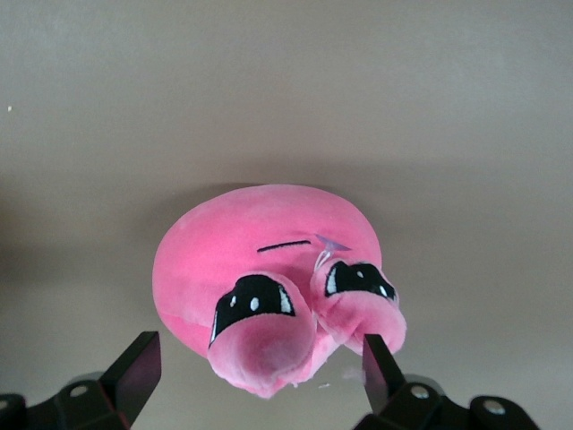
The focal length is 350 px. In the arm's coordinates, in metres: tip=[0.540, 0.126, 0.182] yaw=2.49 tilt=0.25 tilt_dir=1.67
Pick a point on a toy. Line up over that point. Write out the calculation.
Toy: pixel (269, 279)
Spot straight below the gripper: (265, 342)
Gap right in the picture ~ 0.005 m
Gap up in the picture ~ 0.020 m
Picture right, in the arm's axes = (cos(yaw), sin(yaw)) = (cos(2.49), sin(2.49)) = (-0.795, 0.606)
Picture up, in the arm's axes = (-sin(yaw), cos(yaw)) = (-0.606, -0.795)
Move = gap right * picture right + gap up * picture up = 0.005 * (-0.795, 0.606) + 0.020 * (-0.606, -0.795) = (-0.016, -0.013) m
Goal = tip + move = (0.540, 0.126) + (-0.016, -0.013) = (0.524, 0.113) m
Distance to move = sqrt((-0.016)**2 + (-0.013)**2) = 0.021 m
Already lined up (within 0.02 m)? 0.021 >= 0.02, so no
